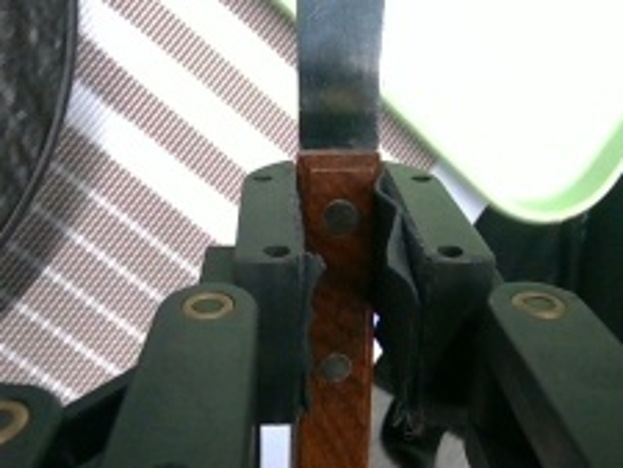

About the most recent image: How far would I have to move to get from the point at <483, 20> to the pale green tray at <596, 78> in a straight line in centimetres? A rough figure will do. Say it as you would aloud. five centimetres
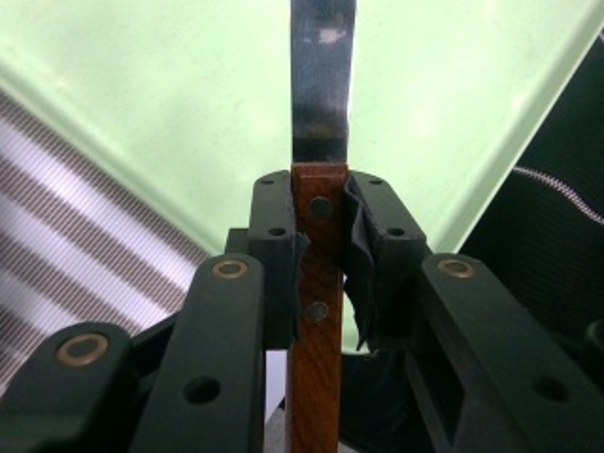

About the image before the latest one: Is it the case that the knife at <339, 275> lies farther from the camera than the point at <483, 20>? nope
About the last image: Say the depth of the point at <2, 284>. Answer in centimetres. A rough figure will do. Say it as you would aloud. fifteen centimetres
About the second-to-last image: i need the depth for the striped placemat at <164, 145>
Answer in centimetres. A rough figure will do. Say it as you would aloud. eighteen centimetres
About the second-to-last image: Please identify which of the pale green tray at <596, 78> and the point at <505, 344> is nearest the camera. the point at <505, 344>
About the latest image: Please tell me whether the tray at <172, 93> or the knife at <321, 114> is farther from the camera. the tray
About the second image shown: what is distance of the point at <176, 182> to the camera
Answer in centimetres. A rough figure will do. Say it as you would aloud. seventeen centimetres
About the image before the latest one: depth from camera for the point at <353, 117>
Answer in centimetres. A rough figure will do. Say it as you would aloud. ten centimetres
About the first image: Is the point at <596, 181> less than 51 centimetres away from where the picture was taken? yep
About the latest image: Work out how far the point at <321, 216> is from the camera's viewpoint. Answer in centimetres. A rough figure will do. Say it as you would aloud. ten centimetres
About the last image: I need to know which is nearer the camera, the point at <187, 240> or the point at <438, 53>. the point at <187, 240>
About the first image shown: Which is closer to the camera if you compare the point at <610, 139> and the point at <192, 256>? the point at <192, 256>
